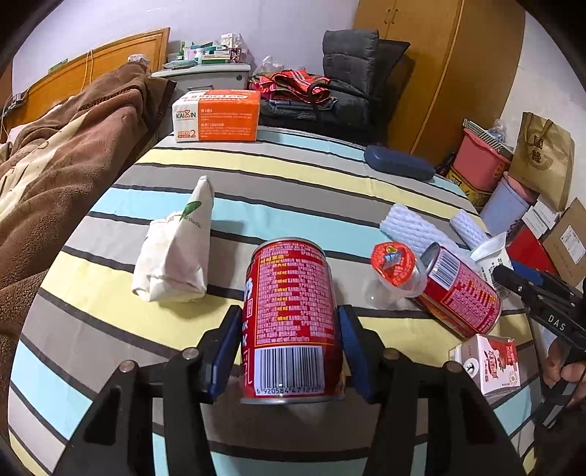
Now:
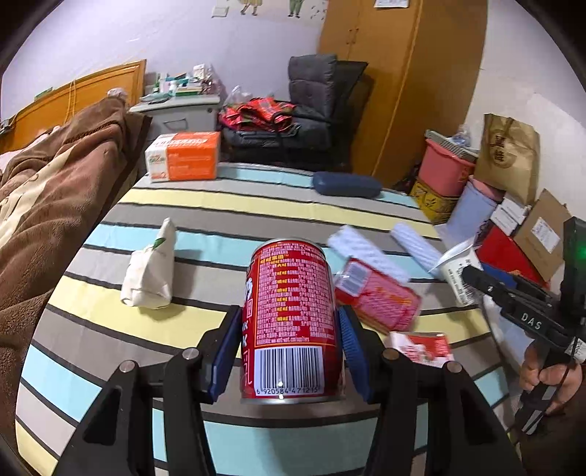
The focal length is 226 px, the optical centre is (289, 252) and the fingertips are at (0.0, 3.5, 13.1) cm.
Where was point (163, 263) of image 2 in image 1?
[196, 237]
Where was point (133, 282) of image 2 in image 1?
[151, 264]
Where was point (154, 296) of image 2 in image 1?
[181, 285]
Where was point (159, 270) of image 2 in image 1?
[190, 247]
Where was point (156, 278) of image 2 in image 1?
[186, 260]
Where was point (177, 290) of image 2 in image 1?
[213, 276]
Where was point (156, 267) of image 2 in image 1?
[187, 242]
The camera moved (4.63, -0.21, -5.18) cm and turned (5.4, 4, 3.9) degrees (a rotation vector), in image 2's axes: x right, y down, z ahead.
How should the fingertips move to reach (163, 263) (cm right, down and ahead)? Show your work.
Same point in image 1: (196, 237)
Lens distortion: too large to triangulate
Depth ≈ 17.6 cm
Right of the camera ≈ -11.1 cm
Down from the camera ≈ 0.9 cm
Offset = (right, down, depth) − fingertips = (-11.1, 0.9, 17.6) − (0.0, 3.5, 13.1) = (-11.1, -2.6, 4.5) cm
Between the fingers? no
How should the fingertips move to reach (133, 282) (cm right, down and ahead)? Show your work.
Same point in image 1: (151, 264)
Lens distortion: too large to triangulate
Depth ≈ 15.2 cm
Right of the camera ≈ -12.8 cm
Down from the camera ≈ 2.4 cm
Offset = (right, down, depth) − fingertips = (-12.8, 2.4, 15.2) − (0.0, 3.5, 13.1) = (-12.8, -1.1, 2.1) cm
Between the fingers? no
